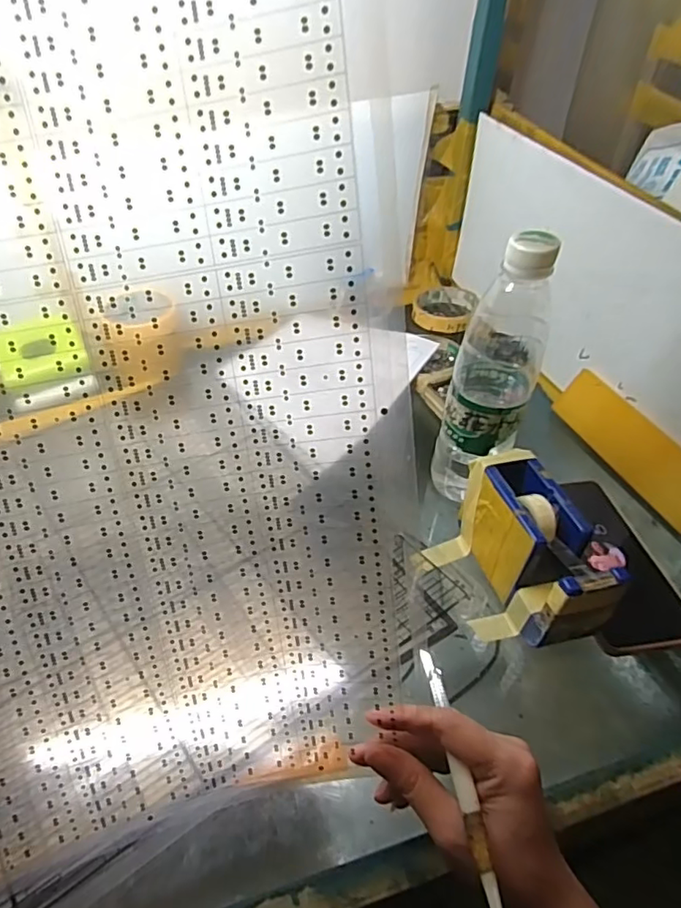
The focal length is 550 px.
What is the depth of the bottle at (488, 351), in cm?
44.5
